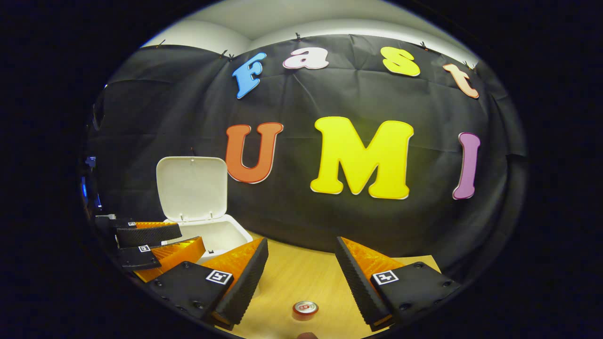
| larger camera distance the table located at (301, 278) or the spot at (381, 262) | table located at (301, 278) |
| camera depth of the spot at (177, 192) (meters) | 0.291 |
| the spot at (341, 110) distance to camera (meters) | 0.504 |
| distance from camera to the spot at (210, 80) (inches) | 30.3 |
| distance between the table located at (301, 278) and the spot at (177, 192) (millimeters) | 521 |
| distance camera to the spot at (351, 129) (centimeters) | 49.1 |
